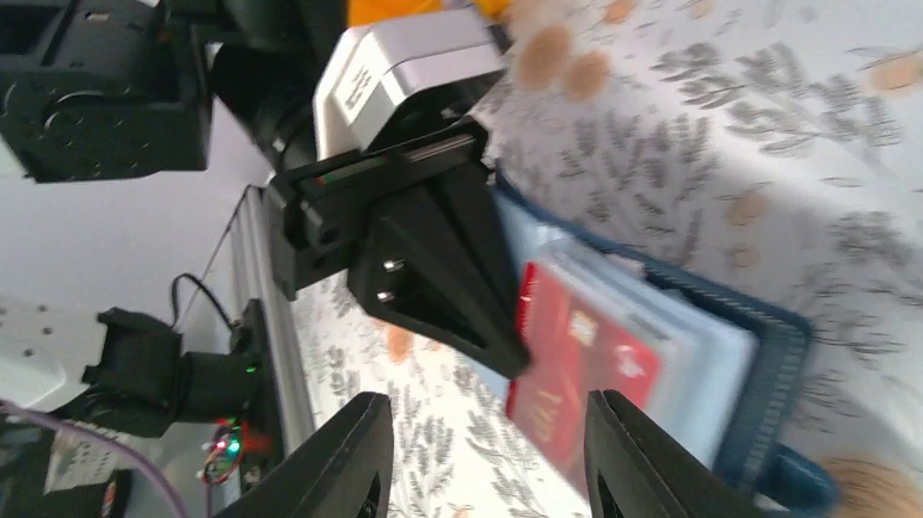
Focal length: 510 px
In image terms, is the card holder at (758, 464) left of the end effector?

No.

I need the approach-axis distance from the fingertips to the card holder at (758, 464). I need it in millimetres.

27

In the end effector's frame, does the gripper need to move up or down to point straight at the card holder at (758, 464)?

down

